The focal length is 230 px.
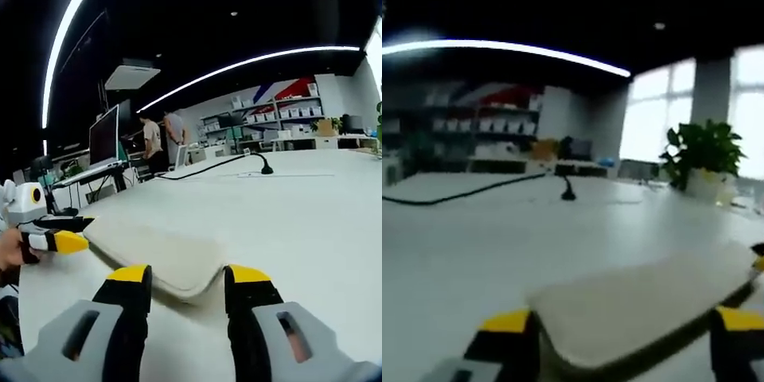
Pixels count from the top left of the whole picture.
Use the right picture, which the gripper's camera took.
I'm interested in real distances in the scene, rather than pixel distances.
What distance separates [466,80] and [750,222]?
5391 millimetres

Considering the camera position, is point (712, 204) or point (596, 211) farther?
point (712, 204)

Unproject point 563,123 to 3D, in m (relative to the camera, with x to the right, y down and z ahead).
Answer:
(-0.271, -1.547, 5.130)

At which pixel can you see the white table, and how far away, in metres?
(435,248), 0.223 metres

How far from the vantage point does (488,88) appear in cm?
443.4

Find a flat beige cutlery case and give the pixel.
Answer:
(635,306)

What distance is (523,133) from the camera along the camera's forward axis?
480.5 centimetres

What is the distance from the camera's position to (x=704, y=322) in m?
0.129

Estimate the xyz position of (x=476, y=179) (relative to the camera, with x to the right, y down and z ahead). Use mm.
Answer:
(-351, -45, 769)

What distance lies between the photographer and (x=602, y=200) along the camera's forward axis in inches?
23.01

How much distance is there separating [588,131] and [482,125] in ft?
8.135

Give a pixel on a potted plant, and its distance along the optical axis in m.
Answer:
(706, 161), 0.851 m

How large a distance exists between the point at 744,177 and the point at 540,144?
2.574 m

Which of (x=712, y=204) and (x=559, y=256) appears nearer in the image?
(x=559, y=256)

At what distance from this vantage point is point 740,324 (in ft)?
0.204

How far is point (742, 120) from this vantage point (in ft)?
6.666

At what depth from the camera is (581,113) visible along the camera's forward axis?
527.8 centimetres

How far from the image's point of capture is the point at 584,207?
49.8 cm

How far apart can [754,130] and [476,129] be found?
483.1cm

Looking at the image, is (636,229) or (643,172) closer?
(636,229)
